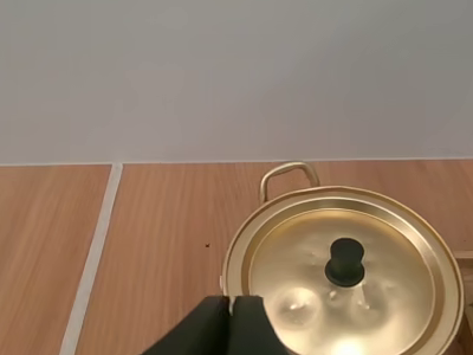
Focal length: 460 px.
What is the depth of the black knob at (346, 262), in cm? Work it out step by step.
Actual size ≈ 3.4 cm
Edge pixels: (341, 288), (352, 240)
Size in the image = √((352 - 341)² + (288 - 240)²) = 49 px
Depth = focal length × actual size / size in the image = 460 × 3.4 / 49 = 31.9 cm
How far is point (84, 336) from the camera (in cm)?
37.0
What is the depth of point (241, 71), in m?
0.430
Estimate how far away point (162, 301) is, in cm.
39.4
